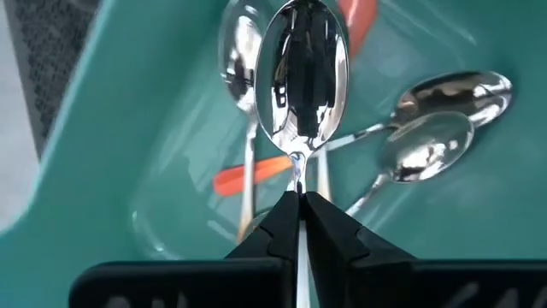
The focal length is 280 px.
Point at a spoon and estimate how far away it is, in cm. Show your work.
Location: (426, 145)
Endpoints: (392, 134), (415, 181)
Span in pixels = √((415 - 392)² + (181 - 134)²) = 52 px
Physical span ≈ 2.9 cm
Distance = focal length · physical span / span in pixels = 280 · 2.9 / 52 = 15.6 cm
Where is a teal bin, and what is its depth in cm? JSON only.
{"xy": [128, 205], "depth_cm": 19.4}
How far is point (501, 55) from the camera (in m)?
0.140
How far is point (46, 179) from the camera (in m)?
0.130
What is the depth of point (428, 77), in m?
0.153
